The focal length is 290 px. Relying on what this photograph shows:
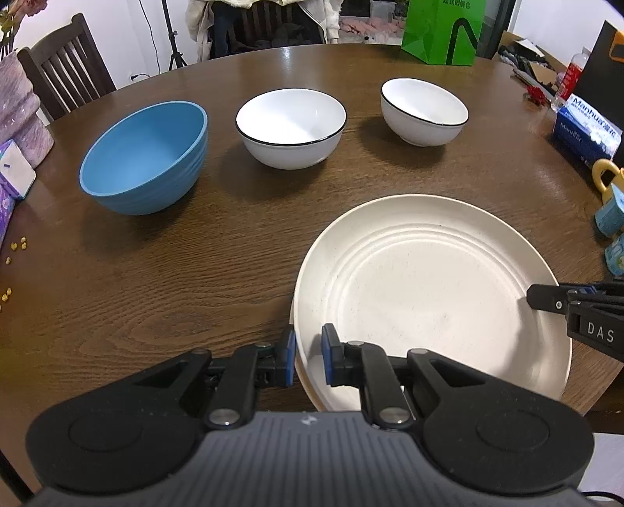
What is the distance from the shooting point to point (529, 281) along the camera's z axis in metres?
0.183

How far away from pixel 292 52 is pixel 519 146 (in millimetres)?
492

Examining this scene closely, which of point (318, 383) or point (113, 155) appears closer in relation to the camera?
point (318, 383)

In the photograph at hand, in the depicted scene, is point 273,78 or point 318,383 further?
point 273,78

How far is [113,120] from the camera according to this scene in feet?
1.324

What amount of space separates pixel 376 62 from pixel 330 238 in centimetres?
51.1

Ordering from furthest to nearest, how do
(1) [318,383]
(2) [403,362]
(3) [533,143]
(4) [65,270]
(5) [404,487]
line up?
(3) [533,143] → (4) [65,270] → (1) [318,383] → (2) [403,362] → (5) [404,487]

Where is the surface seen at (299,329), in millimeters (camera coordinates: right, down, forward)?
(-6, 36, 152)

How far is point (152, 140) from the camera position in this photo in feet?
0.991

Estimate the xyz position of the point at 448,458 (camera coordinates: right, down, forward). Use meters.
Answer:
(0.027, 0.038, 0.042)

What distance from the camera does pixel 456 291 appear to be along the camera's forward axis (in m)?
0.198

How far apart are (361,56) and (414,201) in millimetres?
493

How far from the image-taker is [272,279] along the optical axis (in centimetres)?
25.3

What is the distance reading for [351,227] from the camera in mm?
202

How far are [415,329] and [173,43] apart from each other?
1759 millimetres

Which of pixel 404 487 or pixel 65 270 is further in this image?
pixel 65 270

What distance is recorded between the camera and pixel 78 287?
0.801 ft

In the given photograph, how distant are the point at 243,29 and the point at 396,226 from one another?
1.294 m

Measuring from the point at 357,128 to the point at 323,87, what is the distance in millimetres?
130

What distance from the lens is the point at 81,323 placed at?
0.738 ft

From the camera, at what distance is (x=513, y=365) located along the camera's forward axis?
162mm

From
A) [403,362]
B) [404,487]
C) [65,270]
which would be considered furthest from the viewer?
[65,270]

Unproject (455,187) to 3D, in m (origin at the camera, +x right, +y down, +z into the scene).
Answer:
(0.175, -0.089, 0.313)
